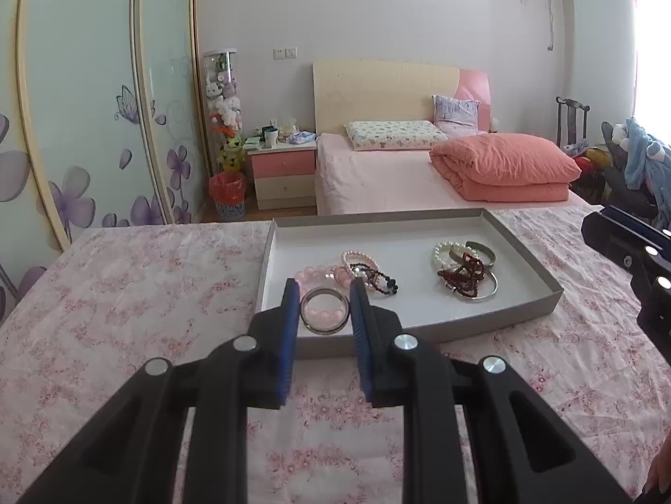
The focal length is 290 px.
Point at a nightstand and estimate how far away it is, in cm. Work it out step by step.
Location: (284, 170)
Endpoints: (281, 143), (286, 207)
Apparent size = √((286 - 281)² + (207 - 143)²) = 64 px
True size ≈ 45.4 cm
Distance from the camera = focal length × true size / apparent size = 290 × 45.4 / 64 = 205.7 cm
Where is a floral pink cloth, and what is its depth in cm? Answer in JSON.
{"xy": [131, 295], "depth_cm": 30.2}
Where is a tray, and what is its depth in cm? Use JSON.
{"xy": [401, 241], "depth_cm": 39.5}
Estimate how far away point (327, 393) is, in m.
0.21
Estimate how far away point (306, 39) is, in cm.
188.2
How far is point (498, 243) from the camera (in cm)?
36.8
